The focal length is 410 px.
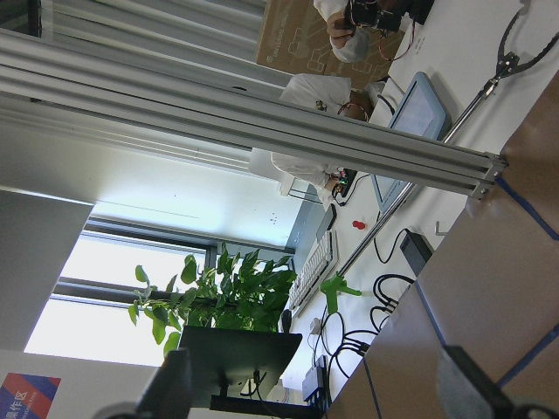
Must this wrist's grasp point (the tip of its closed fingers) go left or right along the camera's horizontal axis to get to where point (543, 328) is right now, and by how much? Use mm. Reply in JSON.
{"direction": "right", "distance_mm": 294}

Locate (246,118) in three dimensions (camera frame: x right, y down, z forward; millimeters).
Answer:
(-42, -111, 495)

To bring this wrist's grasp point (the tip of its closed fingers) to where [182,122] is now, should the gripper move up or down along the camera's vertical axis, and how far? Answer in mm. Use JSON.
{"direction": "up", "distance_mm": 163}

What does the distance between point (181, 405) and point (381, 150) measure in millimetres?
459

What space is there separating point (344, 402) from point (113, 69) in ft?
2.712

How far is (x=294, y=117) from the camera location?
503 millimetres

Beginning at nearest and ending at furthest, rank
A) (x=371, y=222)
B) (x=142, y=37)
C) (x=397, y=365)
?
1. (x=397, y=365)
2. (x=371, y=222)
3. (x=142, y=37)

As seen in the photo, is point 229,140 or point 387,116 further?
point 387,116

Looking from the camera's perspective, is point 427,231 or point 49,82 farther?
point 427,231

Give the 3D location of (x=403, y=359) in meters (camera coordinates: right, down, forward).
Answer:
(0.220, 0.268, 0.728)

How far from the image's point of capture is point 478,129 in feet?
2.491

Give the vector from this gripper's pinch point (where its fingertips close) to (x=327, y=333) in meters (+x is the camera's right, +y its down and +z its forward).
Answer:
(0.129, 0.324, 1.093)

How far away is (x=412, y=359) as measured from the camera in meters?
0.702

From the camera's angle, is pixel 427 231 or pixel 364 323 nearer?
pixel 427 231

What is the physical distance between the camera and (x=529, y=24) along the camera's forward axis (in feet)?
2.230

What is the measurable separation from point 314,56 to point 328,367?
2234mm

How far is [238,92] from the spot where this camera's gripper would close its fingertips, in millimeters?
392

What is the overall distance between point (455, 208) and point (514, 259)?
0.852 ft

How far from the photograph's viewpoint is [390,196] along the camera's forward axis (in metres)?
0.977

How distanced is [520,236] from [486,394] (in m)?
0.487

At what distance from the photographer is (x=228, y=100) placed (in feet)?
1.586

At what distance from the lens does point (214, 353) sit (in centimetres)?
107.7

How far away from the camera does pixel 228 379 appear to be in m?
1.170

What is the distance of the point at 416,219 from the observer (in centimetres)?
90.3

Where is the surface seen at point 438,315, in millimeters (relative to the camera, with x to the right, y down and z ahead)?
(254, 172, 658)

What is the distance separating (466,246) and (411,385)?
0.261 m

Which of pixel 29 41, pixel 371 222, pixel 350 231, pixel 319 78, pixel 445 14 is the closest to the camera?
pixel 29 41
